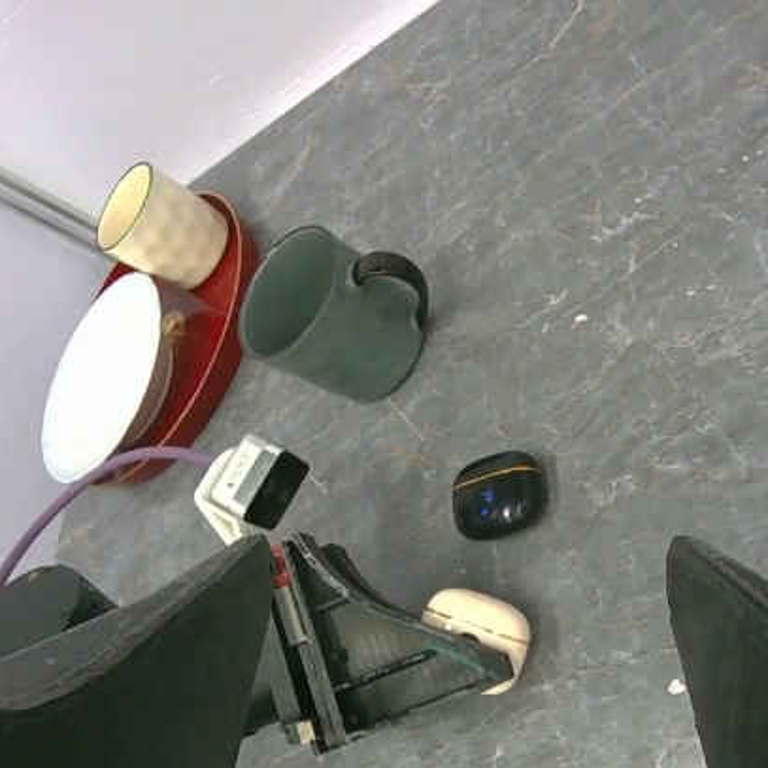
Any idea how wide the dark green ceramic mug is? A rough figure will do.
12 cm.
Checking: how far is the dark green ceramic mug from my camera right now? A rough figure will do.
42 cm.
